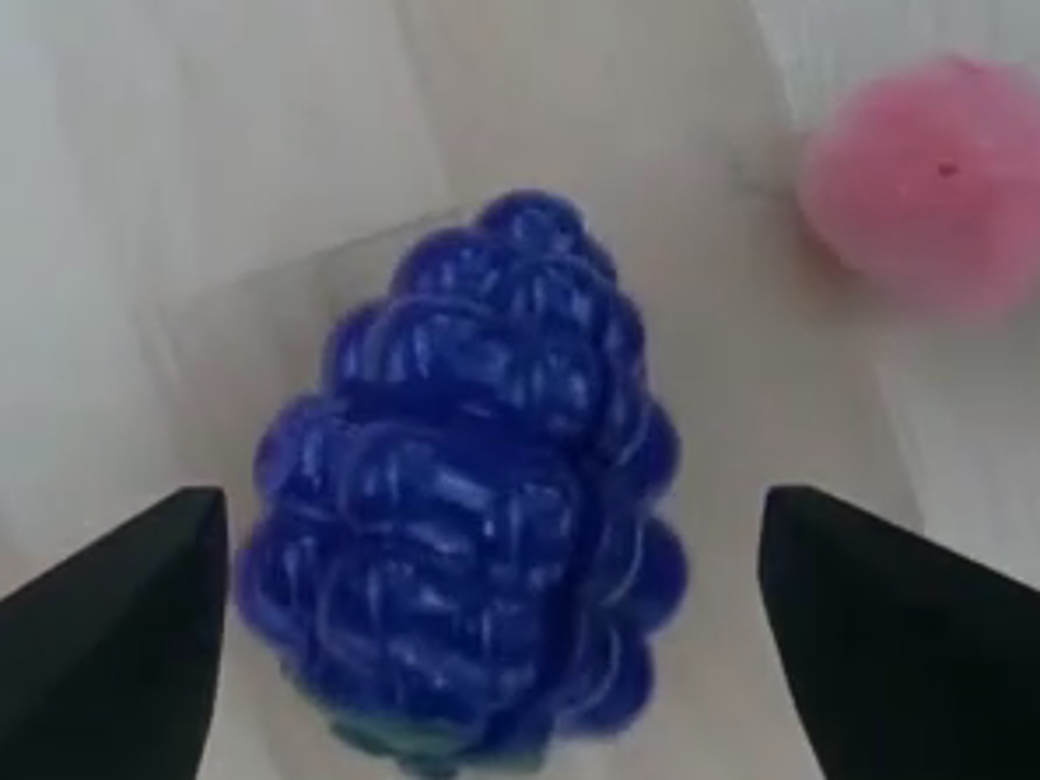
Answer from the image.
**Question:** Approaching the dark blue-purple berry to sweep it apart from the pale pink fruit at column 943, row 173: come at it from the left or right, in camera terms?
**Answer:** right

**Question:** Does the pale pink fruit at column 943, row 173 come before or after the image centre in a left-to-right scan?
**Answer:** after

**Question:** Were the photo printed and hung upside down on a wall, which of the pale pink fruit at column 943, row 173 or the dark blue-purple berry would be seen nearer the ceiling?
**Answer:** the dark blue-purple berry

